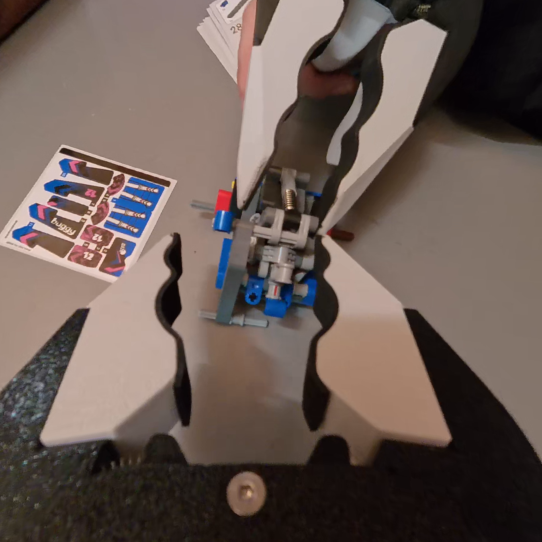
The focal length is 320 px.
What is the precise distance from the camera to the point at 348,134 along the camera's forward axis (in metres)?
0.15

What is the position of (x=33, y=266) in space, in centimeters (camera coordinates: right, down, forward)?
(-14.2, -0.3, 18.3)

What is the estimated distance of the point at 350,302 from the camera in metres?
0.10

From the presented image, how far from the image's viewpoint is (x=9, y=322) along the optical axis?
0.559 feet

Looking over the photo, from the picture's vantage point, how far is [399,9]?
145mm

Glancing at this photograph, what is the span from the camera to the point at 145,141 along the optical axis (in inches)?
8.75

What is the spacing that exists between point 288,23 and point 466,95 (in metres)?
0.18

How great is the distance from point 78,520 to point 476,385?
0.08 m

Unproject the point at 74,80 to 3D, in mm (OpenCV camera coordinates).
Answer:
(-149, -144, 234)

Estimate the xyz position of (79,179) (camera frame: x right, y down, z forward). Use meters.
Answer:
(-0.128, -0.061, 0.206)

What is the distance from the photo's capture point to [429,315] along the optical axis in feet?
0.66

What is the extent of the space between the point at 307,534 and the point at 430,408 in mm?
37

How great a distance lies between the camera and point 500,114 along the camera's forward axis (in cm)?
25.6

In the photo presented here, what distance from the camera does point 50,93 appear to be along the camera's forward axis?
227 millimetres

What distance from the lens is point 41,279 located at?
181 millimetres
